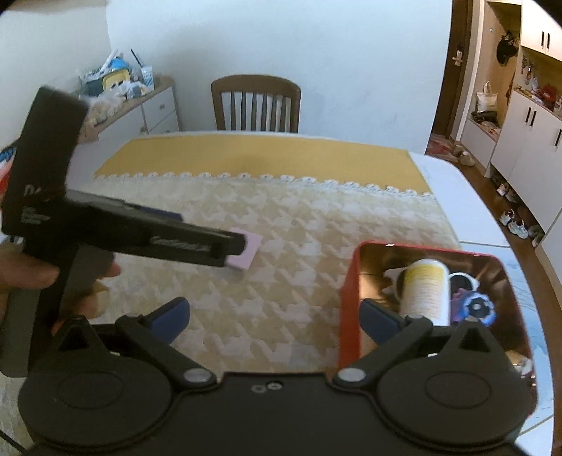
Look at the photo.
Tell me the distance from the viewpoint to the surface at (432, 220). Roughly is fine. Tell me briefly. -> In camera coordinates, the surface at (432, 220) has a depth of 34 centimeters.
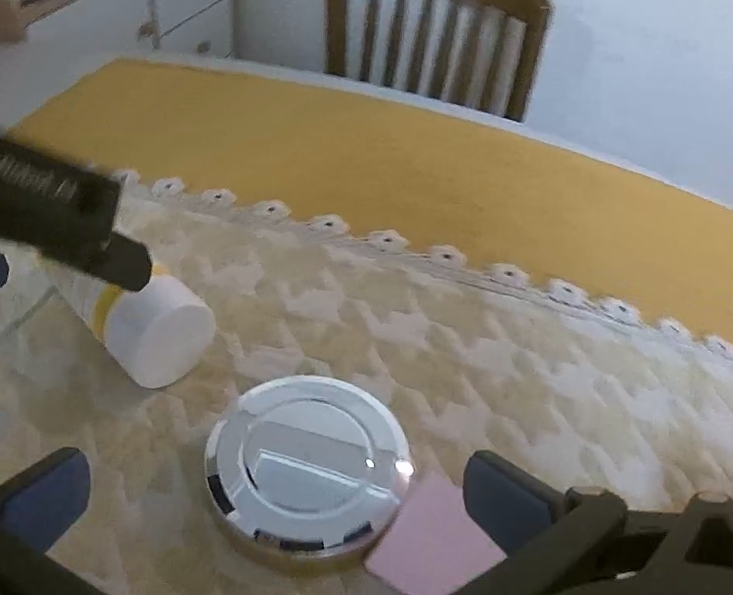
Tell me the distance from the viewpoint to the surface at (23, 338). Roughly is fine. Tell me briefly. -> In camera coordinates, the surface at (23, 338) has a depth of 25 centimeters.
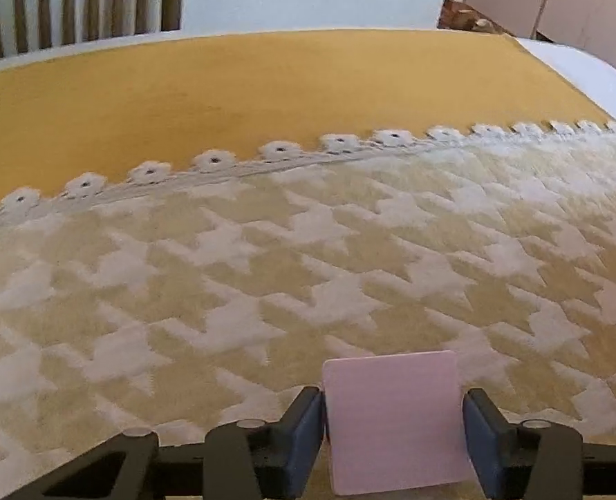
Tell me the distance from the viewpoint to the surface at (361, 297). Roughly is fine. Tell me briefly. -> In camera coordinates, the surface at (361, 297) has a depth of 21 centimeters.
